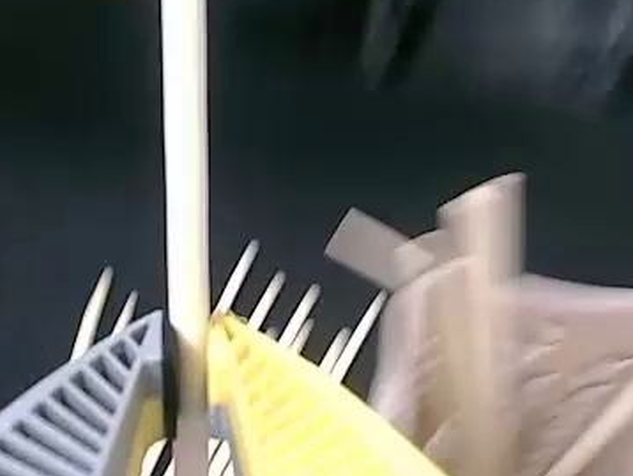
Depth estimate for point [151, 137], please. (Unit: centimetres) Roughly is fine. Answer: 42
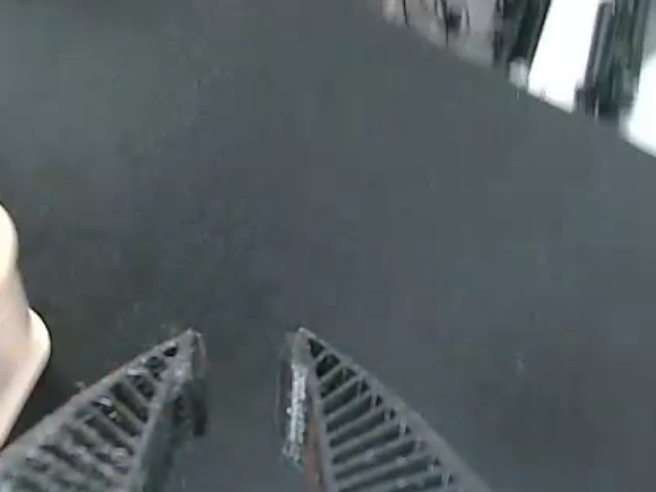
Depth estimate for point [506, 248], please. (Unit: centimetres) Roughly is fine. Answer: 40
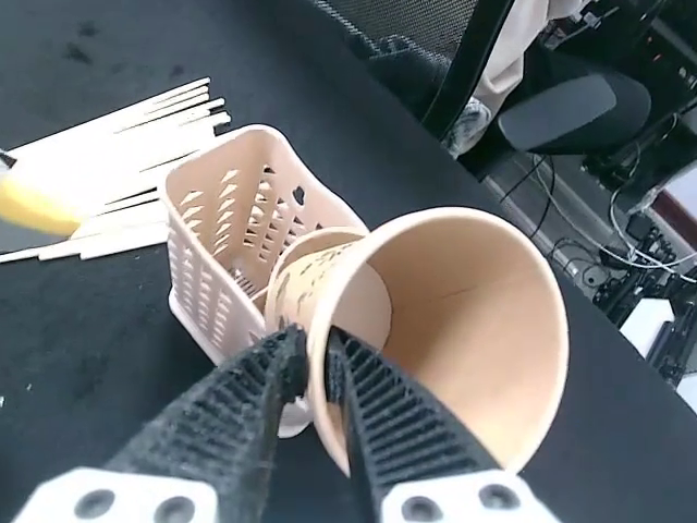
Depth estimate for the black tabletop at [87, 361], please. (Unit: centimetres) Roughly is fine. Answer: 34
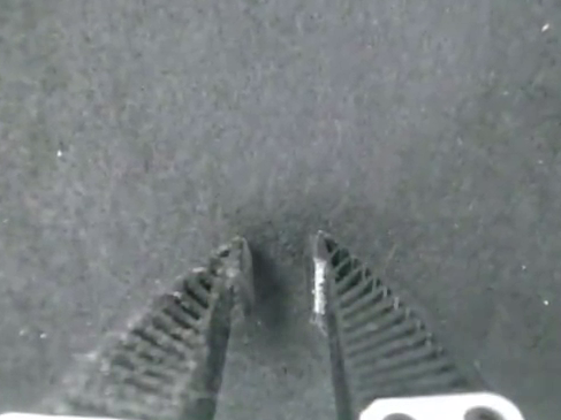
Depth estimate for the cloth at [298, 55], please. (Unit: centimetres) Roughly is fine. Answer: 12
